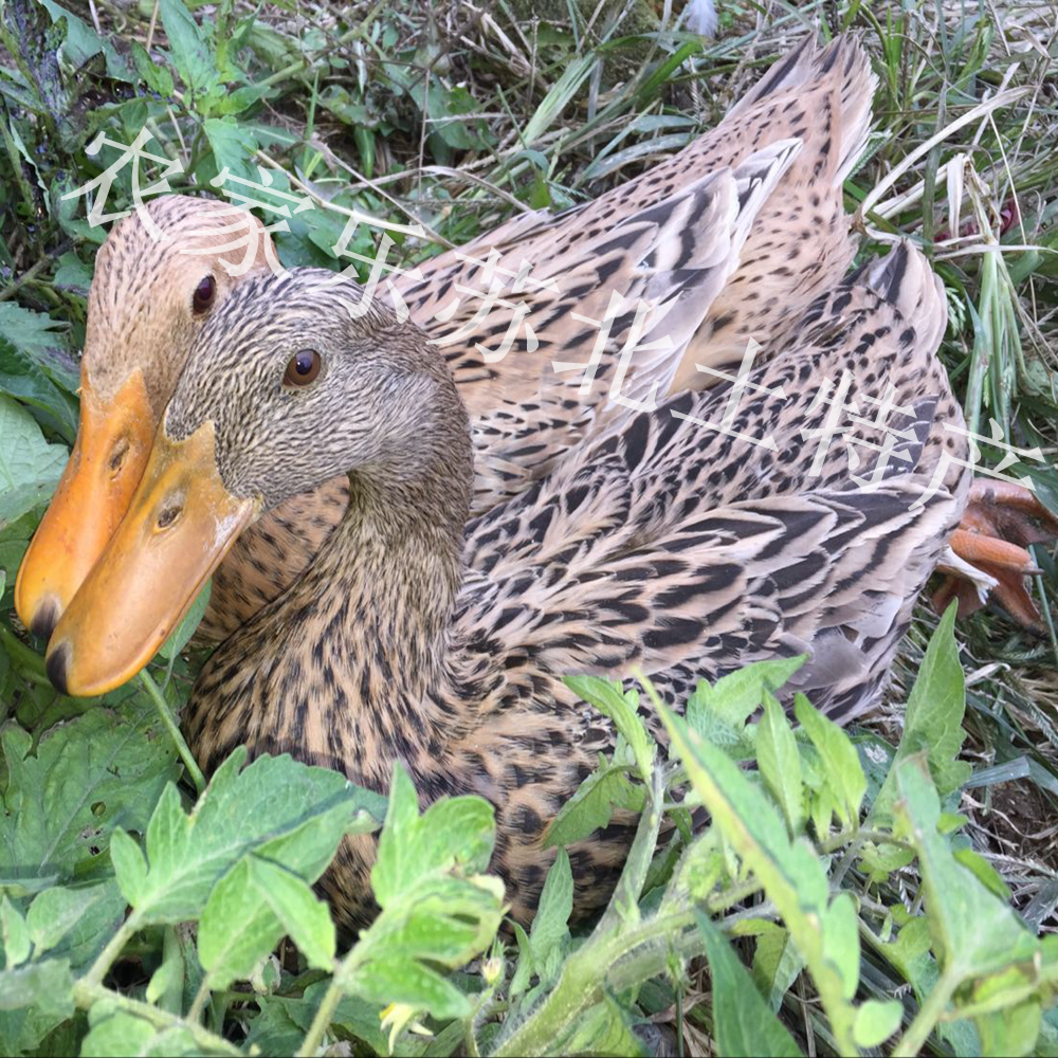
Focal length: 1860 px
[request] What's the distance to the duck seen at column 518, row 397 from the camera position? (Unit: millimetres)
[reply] 558 millimetres
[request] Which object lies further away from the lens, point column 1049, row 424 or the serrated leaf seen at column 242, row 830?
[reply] point column 1049, row 424
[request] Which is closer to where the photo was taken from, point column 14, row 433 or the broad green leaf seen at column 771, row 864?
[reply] the broad green leaf seen at column 771, row 864
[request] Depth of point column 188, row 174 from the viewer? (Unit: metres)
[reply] 0.582 metres
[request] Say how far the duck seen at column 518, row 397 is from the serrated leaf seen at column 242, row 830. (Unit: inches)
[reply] 9.7 inches
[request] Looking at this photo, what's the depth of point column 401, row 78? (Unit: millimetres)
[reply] 706 millimetres
